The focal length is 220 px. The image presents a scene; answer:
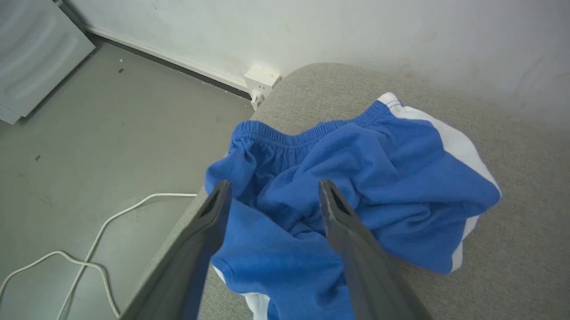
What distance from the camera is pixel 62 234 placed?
643 mm

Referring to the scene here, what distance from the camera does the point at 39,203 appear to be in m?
0.718

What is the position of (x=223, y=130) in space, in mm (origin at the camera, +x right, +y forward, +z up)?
(-197, 722, 76)

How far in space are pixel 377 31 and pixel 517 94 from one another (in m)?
0.218

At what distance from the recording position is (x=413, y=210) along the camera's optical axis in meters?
0.151

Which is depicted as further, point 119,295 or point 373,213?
point 119,295

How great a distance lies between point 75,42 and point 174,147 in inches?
27.59

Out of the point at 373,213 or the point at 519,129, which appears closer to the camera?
the point at 373,213

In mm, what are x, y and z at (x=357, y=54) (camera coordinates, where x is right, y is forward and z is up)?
(134, 395, 179)

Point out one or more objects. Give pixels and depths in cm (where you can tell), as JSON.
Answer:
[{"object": "white cable", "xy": [92, 249]}, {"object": "white cabinet", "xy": [31, 53]}, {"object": "shorts", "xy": [347, 178], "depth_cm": 17.2}, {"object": "wall socket", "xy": [260, 80]}]

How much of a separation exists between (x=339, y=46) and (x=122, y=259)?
0.774 metres

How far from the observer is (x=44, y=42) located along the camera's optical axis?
80.5 centimetres

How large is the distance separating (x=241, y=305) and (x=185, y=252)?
0.176m

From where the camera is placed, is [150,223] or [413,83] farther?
[150,223]

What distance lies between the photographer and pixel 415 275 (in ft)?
0.592

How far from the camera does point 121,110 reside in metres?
0.832

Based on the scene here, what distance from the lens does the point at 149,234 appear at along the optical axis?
62.1 cm

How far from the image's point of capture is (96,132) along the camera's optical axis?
31.37 inches
